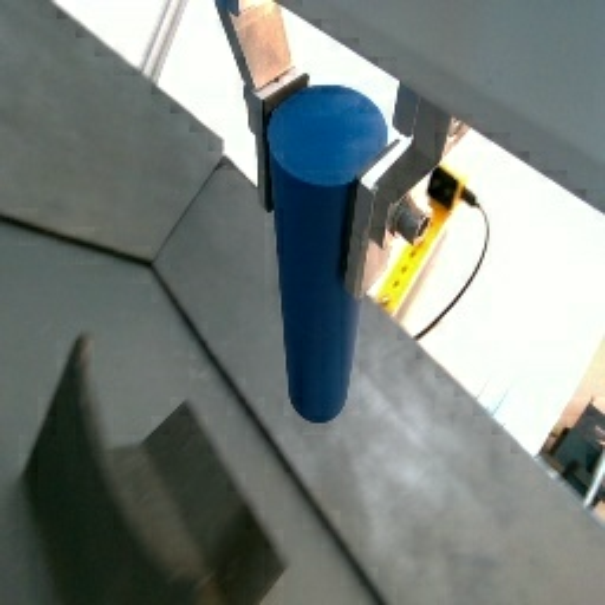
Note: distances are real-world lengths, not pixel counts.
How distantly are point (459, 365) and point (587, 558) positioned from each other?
21.3 centimetres

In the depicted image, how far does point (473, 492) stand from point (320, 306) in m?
0.308

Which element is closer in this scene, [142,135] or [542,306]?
[542,306]

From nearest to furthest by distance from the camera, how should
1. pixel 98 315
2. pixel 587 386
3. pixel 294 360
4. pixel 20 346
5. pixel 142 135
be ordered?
pixel 294 360, pixel 20 346, pixel 98 315, pixel 142 135, pixel 587 386

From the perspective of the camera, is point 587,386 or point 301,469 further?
point 587,386

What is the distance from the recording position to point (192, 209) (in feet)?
1.889

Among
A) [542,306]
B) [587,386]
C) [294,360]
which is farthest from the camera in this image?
[587,386]

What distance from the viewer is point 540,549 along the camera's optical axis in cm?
34.0

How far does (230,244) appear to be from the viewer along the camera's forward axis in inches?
21.06

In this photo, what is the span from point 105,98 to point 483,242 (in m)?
0.532

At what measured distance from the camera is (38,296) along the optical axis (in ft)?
1.073

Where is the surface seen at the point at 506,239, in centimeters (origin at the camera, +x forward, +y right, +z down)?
(51.2, 29.5, -6.8)

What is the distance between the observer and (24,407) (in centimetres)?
24.1

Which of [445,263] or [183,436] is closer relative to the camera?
[183,436]

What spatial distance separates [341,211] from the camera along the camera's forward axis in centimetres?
11.6

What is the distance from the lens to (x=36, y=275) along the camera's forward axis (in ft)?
1.140

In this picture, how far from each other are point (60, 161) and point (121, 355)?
203 millimetres

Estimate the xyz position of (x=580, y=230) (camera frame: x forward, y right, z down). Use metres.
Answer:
(0.470, 0.365, -0.072)

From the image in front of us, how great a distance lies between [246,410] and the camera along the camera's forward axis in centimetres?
41.6

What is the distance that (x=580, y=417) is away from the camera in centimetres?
365.9

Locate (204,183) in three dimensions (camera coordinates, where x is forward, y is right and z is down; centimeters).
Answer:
(61.1, -15.0, -15.1)

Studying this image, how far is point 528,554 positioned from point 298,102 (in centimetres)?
37.4

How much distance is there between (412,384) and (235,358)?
207 millimetres
